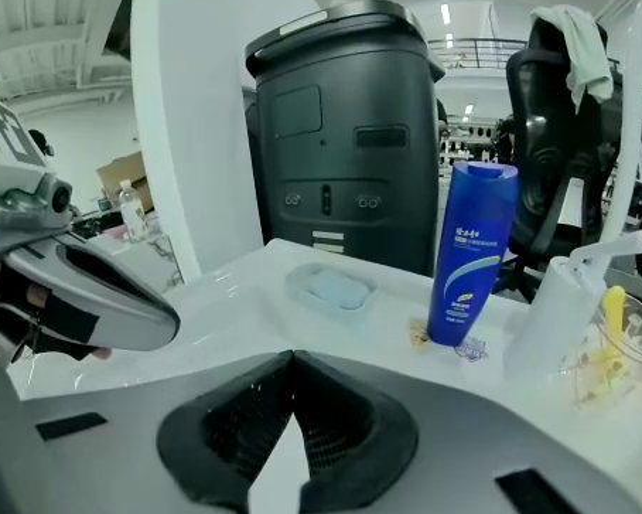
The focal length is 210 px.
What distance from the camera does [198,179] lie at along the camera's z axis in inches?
17.93

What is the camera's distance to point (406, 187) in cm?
50.2

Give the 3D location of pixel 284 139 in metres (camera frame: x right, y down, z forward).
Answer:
(-0.099, -0.339, 0.563)

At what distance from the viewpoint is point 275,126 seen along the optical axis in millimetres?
560

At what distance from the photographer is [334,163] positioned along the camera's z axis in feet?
1.748

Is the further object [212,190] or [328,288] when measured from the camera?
[212,190]

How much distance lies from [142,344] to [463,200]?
236 mm

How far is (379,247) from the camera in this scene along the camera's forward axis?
585 mm

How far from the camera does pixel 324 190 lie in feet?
1.886

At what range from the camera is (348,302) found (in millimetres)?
276

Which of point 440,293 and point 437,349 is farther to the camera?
point 437,349

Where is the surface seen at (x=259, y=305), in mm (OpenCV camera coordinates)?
(-89, 71, 302)

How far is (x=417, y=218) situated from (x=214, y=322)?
1.689 feet

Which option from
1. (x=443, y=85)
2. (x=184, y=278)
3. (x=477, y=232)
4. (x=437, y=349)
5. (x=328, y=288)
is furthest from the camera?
(x=443, y=85)

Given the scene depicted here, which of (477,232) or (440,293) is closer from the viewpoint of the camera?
(477,232)

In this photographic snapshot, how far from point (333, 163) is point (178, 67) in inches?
17.89

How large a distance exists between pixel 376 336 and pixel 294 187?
496 mm

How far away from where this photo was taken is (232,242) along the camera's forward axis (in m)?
0.586

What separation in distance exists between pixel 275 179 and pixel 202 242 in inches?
11.68

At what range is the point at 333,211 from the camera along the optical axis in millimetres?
590

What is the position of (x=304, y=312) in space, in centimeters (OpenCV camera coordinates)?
(-2.1, 7.5, 28.6)

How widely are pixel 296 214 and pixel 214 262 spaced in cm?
28.3

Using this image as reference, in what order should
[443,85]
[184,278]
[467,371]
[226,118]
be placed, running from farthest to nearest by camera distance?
[443,85] > [184,278] > [226,118] > [467,371]
